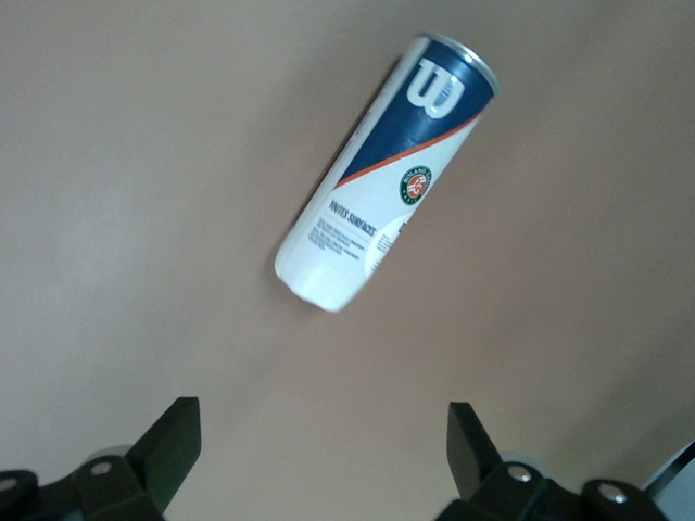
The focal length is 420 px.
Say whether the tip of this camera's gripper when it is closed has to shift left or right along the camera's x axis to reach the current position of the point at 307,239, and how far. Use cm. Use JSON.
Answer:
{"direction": "left", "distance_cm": 2.2}

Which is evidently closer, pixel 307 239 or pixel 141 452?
pixel 141 452

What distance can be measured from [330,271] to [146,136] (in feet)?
0.57

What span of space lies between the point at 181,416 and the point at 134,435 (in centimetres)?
33.0

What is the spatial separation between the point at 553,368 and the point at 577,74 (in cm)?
33.3

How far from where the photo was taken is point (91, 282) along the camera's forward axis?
34.4 cm

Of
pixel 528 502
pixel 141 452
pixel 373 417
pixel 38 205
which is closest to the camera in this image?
pixel 528 502

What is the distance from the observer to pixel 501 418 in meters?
0.52

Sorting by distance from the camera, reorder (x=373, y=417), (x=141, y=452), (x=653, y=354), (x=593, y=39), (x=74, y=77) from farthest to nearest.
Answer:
1. (x=653, y=354)
2. (x=373, y=417)
3. (x=593, y=39)
4. (x=74, y=77)
5. (x=141, y=452)

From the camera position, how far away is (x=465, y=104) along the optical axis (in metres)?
0.29

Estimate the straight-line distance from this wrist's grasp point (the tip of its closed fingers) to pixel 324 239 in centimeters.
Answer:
16.8

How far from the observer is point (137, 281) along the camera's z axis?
0.35 meters

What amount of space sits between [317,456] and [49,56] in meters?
0.43

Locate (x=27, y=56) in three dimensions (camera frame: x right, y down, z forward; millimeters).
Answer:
(-219, -141, 283)

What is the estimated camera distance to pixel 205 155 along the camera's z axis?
33.2 centimetres

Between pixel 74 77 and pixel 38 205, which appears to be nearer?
pixel 74 77

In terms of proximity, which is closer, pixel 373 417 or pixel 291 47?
pixel 291 47

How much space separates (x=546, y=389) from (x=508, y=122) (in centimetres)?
33.5

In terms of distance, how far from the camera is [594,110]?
0.41 m

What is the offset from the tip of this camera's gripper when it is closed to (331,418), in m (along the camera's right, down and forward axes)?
(-0.010, 0.104, 0.291)

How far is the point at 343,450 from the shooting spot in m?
0.48

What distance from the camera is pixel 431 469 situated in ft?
1.72

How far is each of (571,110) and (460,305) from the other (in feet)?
0.72

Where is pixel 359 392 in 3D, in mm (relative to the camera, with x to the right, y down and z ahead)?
(10, 137, 453)

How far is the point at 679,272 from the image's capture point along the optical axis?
514 millimetres

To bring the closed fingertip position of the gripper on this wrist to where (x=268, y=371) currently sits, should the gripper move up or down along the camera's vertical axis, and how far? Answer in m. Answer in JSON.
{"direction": "down", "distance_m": 0.043}

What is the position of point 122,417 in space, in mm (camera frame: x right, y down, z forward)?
(-215, 143, 392)
